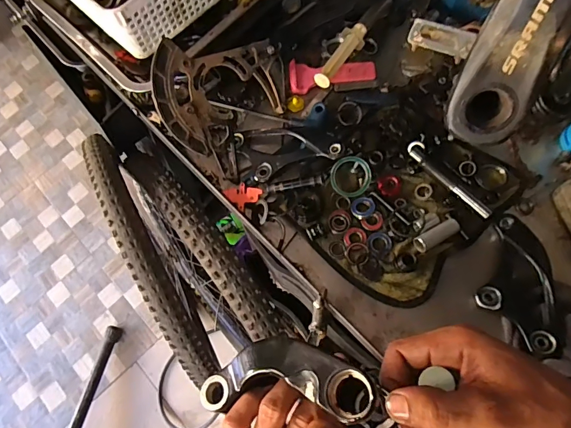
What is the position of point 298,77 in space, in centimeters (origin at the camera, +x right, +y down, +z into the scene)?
(1.8, -19.4, 58.4)

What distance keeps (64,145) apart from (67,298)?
0.609 m

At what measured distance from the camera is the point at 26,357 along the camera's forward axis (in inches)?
50.73

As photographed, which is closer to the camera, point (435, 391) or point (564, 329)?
point (435, 391)

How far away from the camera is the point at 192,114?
50.4 centimetres

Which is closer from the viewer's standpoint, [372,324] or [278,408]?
[278,408]

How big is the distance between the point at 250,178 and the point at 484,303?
12.57 inches

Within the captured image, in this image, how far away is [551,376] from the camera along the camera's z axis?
0.856 feet

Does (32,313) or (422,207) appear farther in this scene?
(32,313)

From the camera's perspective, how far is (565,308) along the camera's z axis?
18.90 inches

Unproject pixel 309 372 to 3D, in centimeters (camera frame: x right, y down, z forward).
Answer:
(1.4, 9.4, 24.5)

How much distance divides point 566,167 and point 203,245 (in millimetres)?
539

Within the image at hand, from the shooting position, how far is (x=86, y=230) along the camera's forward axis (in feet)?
4.705

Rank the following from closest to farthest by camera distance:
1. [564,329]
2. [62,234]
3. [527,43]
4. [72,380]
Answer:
[527,43] < [564,329] < [72,380] < [62,234]

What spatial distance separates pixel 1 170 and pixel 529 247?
169.9cm

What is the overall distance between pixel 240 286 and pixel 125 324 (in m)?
0.799

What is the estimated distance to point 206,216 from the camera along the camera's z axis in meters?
0.738

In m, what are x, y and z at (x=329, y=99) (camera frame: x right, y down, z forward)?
(0.060, -0.160, 0.575)

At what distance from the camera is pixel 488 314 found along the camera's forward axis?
0.490m

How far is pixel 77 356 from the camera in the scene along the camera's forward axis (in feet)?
4.240

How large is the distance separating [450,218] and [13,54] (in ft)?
6.241

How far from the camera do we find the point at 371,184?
1.776 ft

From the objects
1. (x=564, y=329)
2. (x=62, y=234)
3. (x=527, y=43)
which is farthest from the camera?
(x=62, y=234)
